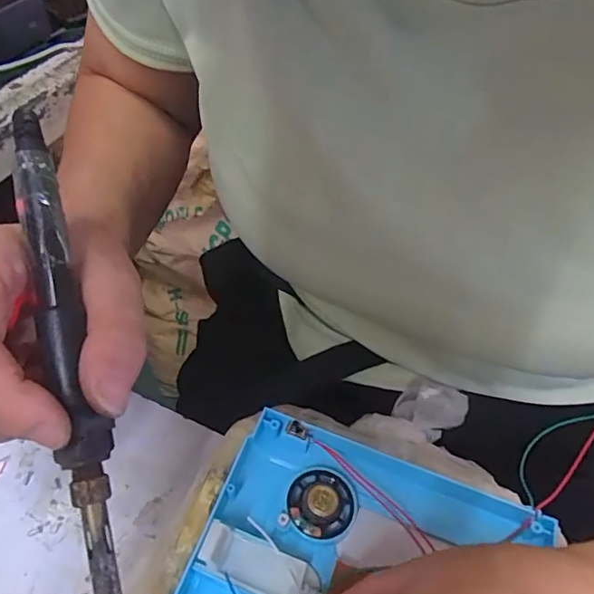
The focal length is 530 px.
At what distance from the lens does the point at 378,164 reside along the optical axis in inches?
8.51

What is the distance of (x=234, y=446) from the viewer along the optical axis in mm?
242

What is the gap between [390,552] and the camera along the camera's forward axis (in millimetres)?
219

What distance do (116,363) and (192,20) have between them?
180 mm

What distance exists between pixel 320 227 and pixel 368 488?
0.120 metres

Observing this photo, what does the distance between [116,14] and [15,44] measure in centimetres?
32.7

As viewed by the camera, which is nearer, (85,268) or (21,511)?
(85,268)

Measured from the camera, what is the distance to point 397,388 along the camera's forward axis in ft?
1.144

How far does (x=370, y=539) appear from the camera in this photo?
223mm

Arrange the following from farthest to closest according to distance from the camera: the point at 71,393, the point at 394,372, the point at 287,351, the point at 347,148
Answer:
the point at 287,351, the point at 394,372, the point at 347,148, the point at 71,393

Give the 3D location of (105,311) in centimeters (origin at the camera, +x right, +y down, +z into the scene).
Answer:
(-6.8, 0.5, 18.1)

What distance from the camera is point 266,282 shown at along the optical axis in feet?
1.316

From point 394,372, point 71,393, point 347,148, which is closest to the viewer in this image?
point 71,393

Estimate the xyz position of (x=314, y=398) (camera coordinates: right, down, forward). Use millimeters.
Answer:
(12, 70, 360)

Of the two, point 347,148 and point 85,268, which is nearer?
point 85,268

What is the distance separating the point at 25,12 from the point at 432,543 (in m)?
0.613

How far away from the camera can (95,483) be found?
0.553ft

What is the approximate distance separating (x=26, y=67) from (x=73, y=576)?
0.470 m

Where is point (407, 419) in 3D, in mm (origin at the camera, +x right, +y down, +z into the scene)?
(56, 62, 270)

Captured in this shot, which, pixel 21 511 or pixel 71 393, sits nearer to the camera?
pixel 71 393

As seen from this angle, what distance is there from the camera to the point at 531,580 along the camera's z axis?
0.466 feet

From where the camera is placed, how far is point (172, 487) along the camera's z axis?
0.264 metres

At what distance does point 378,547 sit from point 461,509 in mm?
40
